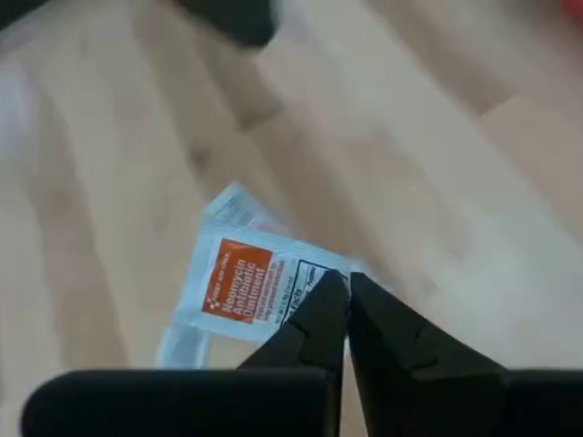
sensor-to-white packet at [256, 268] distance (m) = 0.11
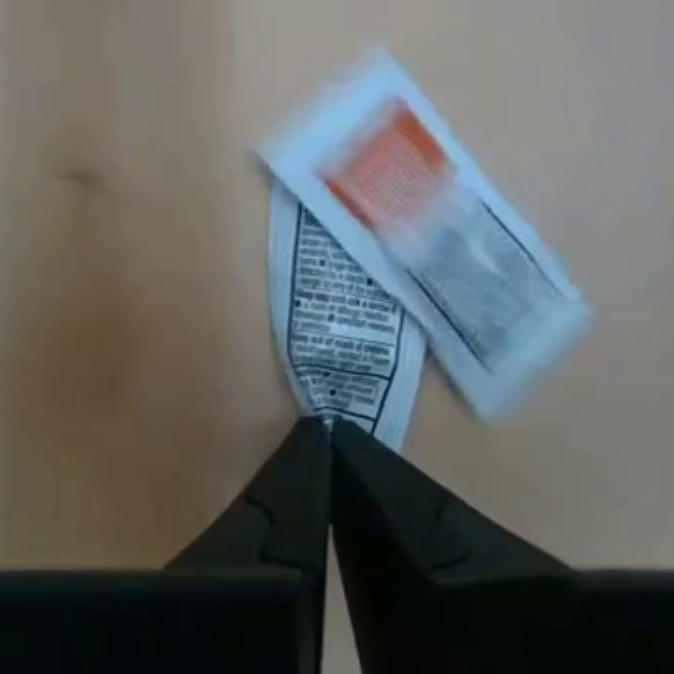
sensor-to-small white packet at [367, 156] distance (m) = 0.11
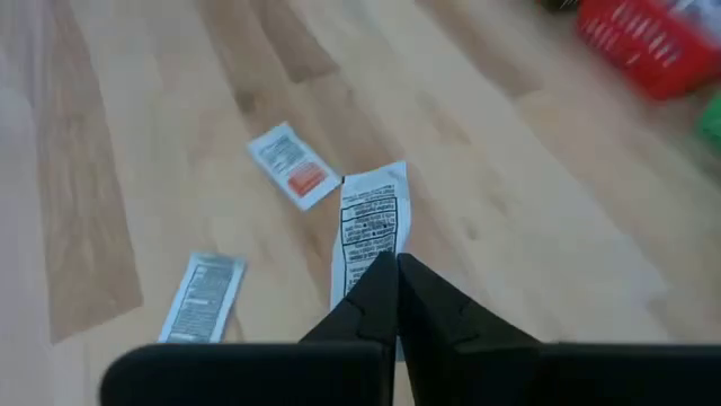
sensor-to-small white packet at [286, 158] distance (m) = 0.24
